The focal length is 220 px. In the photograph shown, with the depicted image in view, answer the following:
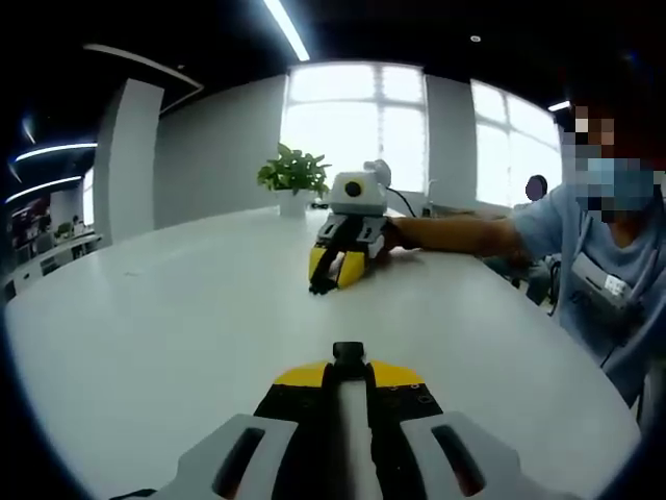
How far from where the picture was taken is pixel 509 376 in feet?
0.335

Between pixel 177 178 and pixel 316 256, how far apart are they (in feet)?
11.736

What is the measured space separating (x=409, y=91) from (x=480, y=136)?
104.3 cm

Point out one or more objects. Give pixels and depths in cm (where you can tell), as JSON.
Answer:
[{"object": "blue shirt", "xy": [622, 244]}, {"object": "potted plant", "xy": [293, 171], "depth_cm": 101.1}, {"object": "white table", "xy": [187, 314], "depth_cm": 17.2}]

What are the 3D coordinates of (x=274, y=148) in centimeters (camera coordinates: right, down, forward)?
(-83.0, -136.6, 233.7)

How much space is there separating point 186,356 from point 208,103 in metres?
3.654

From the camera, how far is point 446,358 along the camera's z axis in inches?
5.17

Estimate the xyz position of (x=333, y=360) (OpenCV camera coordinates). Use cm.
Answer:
(-0.6, 6.5, 13.5)

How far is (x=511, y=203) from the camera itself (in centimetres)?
218.6

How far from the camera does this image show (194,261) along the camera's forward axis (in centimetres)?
32.5

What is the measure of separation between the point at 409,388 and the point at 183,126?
3.955 metres

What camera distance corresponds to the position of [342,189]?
0.979 ft

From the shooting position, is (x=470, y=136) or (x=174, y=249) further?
(x=470, y=136)

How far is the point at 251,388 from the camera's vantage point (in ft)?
0.347

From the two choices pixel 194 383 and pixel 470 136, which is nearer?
pixel 194 383

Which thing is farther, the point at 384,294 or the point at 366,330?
the point at 384,294

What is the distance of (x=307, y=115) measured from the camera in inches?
89.49

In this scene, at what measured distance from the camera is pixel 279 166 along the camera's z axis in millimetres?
1012
